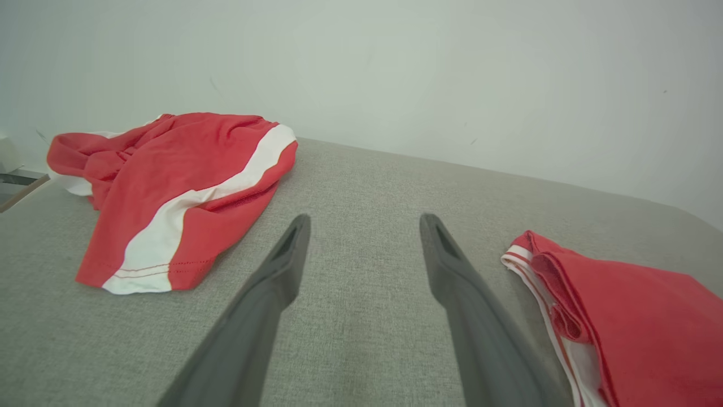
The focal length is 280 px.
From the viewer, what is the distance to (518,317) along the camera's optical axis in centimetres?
21.0

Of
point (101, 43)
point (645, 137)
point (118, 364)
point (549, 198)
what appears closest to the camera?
point (118, 364)

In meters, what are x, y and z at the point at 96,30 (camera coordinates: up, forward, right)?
(0.378, 0.509, -0.543)

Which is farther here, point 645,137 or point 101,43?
point 645,137

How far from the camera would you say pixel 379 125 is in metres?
0.612

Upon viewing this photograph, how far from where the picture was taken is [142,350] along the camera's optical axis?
6.05 inches

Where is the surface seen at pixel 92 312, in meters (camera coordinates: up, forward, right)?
(-0.062, 0.166, -0.175)

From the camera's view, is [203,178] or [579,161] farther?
[579,161]

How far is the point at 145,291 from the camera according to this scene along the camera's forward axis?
17.6cm

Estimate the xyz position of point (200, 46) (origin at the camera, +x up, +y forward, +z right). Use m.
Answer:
(0.345, 0.530, -0.329)

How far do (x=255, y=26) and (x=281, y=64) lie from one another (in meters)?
0.078

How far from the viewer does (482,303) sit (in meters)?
0.069

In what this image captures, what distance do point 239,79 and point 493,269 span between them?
0.601m

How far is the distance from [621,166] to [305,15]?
80.6 centimetres

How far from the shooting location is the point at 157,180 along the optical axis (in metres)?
0.236

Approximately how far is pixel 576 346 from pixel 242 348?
0.236 meters

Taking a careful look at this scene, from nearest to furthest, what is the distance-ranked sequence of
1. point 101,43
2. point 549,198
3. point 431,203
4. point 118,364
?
point 118,364 < point 431,203 < point 549,198 < point 101,43

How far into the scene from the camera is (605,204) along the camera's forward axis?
16.75 inches

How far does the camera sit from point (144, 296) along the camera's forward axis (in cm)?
17.8

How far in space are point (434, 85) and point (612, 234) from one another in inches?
16.25

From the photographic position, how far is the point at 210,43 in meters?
0.527

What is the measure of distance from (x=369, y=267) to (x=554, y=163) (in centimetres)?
65.1

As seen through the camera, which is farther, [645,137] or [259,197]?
[645,137]
